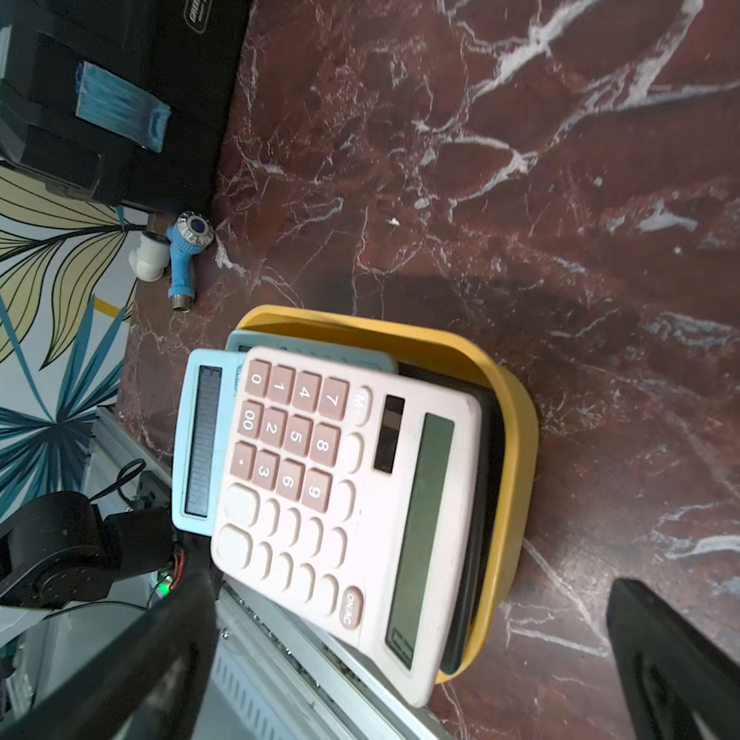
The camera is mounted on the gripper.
Q1. Can you tell how far the calculator near (346,499) is from the camera (cm)? Answer in a sentence.
A1. The picture puts the calculator near (346,499) at a depth of 19.7 cm.

Q2. In which lateral direction, left or right, does the calculator near (346,499) sit relative to the gripper? Answer in a sentence.
A2. To line up with the calculator near (346,499), the gripper must shift left.

